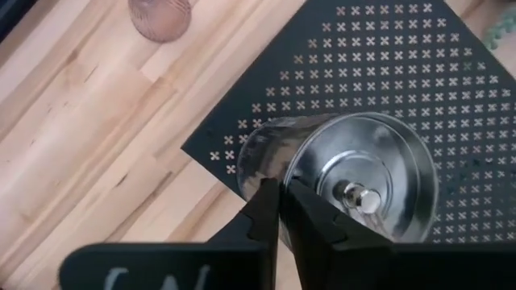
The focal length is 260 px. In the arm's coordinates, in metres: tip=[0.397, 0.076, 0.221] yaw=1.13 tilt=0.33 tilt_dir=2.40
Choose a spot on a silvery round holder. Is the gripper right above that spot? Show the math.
Silvery round holder: at (360, 148)
Spot straight below the gripper: (251, 155)
Offset right in the image ≈ 0.038 m
Offset up in the image ≈ 0.018 m
Image right, in the arm's axes = (cos(yaw), sin(yaw)) = (cos(1.13), sin(1.13)) = (0.427, 0.904)
Image up, in the arm's axes = (-sin(yaw), cos(yaw)) = (-0.904, 0.427)
Move = offset right × image right + offset up × image up = 0.038 × (0.427, 0.904) + 0.018 × (-0.904, 0.427) = (0.000, 0.042) m
New position = tip + move = (0.397, 0.076) + (0.000, 0.042) = (0.397, 0.118) m
Distance to move = √(0.000² + 0.042²) = 0.042 m
Lined up (within 0.02 m)? 0.042 ≥ 0.02, so no
